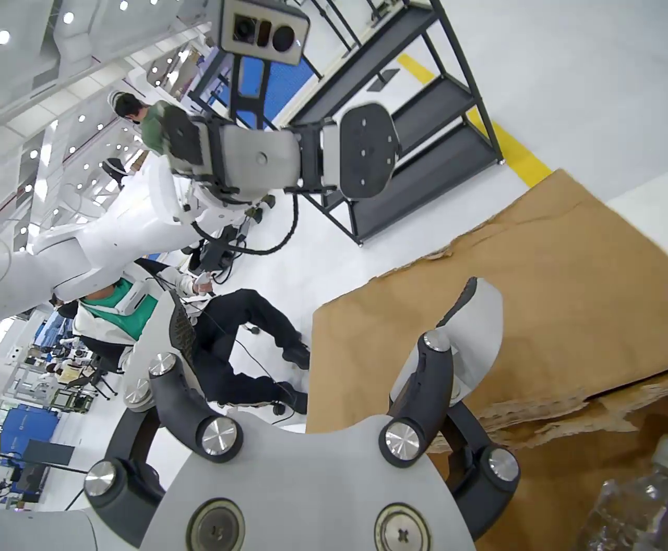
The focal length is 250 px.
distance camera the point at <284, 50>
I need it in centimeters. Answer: The camera is 18.7 cm from the point at <284, 50>.
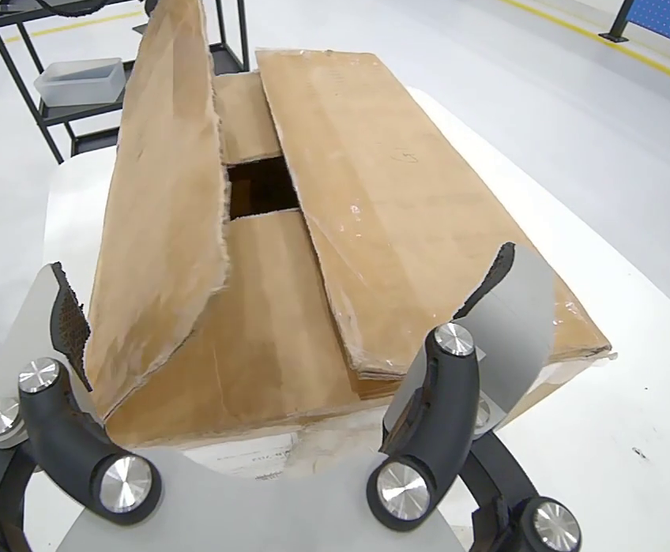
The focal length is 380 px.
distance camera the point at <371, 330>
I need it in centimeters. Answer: The camera is 17.8 cm from the point at <371, 330>.
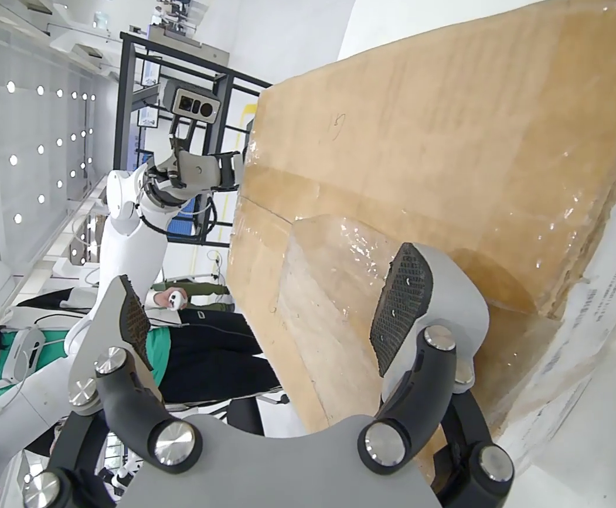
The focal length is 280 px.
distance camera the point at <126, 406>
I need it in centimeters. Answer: The camera is 6.2 cm from the point at <126, 406>.
